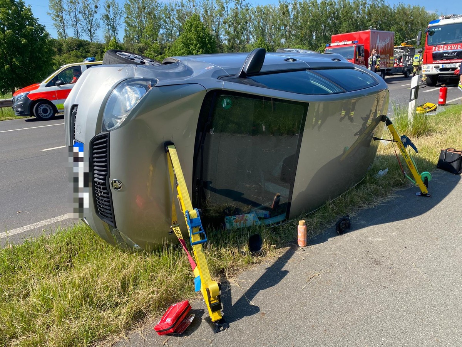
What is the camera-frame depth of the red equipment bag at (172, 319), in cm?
220.9
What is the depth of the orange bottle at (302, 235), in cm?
314.1
